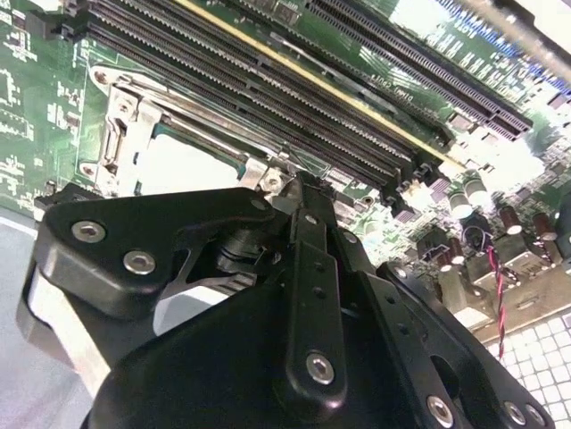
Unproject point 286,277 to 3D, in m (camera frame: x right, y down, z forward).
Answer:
(0.001, 0.016, 0.088)

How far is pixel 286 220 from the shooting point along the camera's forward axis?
0.123 metres

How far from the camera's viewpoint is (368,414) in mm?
66

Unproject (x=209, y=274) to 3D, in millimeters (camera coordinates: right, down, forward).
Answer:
(-22, 18, 103)

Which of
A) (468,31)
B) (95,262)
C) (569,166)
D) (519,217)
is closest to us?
(95,262)

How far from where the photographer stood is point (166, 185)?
0.169 m

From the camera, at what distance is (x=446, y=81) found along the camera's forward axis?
0.116m

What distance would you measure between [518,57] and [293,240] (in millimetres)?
97

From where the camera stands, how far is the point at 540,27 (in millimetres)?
51

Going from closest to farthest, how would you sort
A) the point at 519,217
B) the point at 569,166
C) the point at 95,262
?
1. the point at 95,262
2. the point at 569,166
3. the point at 519,217

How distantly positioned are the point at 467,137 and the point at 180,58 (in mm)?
115

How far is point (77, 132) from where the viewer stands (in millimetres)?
164

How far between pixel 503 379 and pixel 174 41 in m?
0.144

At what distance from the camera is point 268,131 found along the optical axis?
148mm

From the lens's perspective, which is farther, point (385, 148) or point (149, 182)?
point (149, 182)

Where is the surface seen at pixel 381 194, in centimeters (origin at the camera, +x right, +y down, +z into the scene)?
(4.2, -0.8, 15.2)

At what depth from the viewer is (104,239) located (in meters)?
0.070

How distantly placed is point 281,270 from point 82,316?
0.157ft

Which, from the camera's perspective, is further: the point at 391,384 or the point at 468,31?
the point at 468,31

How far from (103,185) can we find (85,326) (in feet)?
0.427

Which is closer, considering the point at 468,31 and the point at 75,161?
the point at 468,31

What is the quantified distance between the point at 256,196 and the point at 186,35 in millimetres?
63

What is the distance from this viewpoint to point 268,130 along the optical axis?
0.483ft
